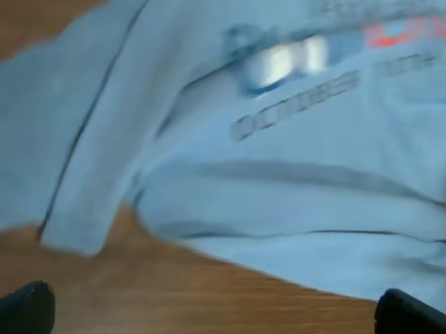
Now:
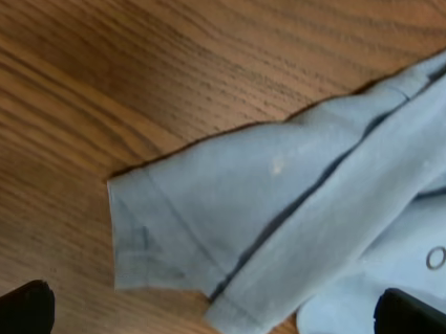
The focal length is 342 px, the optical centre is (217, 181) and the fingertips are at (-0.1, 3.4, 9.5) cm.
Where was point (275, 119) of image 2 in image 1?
[39, 41]
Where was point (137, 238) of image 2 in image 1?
out of view
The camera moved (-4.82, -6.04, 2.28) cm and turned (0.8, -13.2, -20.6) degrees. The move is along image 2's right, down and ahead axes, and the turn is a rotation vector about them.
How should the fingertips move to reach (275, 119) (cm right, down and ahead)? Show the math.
Match in image 1: (39, 41)
Lens distortion: small
Without the rotation = (39, 41) rotated by (-0.8, 13.2, 20.6) degrees = (182, 20)
Disparity in y = 20 - 119 = -99 px
Pixels from centre = 20 - 181 = -161 px
Depth = (focal length * move down - pixels from centre * move ahead) / disparity = (342 * (-6.04) - (-161) * 2.28) / (-99) = (-2065.68 - (-367.08)) / (-99) = -1698.6 / (-99) = 17.2 cm
Right of the camera = (x - centre x) * depth / focal length = (275 - 217) * 17.2 / 342 = 2.9 cm
Down from the camera = (y - centre y) * depth / focal length = (119 - 181) * 17.2 / 342 = -3.1 cm
Offset = (right, down, depth) - fingertips = (2.9, -3.1, 17.2) - (-0.1, 3.4, 9.5) = (3.0, -6.5, 7.7) cm
Would closing now pinch that exact spot? no
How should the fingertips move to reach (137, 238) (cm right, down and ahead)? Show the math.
Match in image 1: out of view, so can't triangulate
Depth: about 16.3 cm
Right of the camera = (x - centre x) * depth / focal length = (137 - 217) * 16.3 / 342 = -3.8 cm
Down from the camera = (y - centre y) * depth / focal length = (238 - 181) * 16.3 / 342 = 2.7 cm
Offset = (right, down, depth) - fingertips = (-3.8, 2.7, 16.3) - (-0.1, 3.4, 9.5) = (-3.7, -0.7, 6.8) cm
Would closing now pinch that exact spot? no
